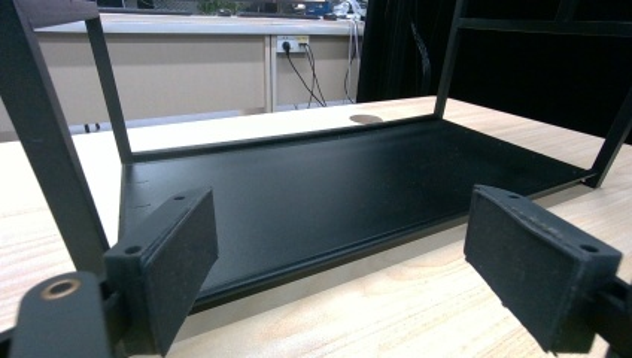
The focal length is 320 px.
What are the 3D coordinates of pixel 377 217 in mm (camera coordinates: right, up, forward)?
(39, -24, 204)

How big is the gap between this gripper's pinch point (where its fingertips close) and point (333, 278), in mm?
65

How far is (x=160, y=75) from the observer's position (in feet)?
3.900

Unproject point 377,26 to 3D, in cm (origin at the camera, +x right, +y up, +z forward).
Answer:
(24.4, 60.3, 127.1)

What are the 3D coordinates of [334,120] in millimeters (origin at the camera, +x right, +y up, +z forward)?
(23, 74, 406)

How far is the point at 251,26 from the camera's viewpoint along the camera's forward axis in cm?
125.2

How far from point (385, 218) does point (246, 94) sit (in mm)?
1283

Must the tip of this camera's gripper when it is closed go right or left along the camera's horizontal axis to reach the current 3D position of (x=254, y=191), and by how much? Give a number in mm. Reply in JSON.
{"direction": "left", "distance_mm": 52}

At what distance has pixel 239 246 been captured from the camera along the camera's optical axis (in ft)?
0.573

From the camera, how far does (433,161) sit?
0.280m

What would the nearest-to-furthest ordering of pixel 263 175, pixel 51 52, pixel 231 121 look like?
pixel 263 175 → pixel 231 121 → pixel 51 52

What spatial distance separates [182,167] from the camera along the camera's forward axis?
0.251 meters

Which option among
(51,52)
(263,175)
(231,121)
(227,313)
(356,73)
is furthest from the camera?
(356,73)

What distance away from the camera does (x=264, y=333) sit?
13.5 centimetres

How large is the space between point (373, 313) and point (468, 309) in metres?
0.046

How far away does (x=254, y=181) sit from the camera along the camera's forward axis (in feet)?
0.774

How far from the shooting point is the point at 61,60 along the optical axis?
1089mm

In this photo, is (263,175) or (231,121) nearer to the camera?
(263,175)

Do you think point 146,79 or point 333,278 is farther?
point 146,79

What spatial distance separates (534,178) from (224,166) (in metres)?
0.250

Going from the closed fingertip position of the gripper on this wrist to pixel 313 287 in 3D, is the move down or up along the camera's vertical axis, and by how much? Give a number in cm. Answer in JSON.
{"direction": "down", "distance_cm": 4.5}

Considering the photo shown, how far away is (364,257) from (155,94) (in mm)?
1263

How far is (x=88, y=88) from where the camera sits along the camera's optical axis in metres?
1.151

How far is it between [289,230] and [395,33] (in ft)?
4.032

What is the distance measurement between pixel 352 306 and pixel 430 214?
9.1 cm

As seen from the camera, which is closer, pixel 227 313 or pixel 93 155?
pixel 227 313

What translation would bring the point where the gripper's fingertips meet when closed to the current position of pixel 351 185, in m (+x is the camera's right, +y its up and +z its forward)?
(0.016, 0.003, 0.124)
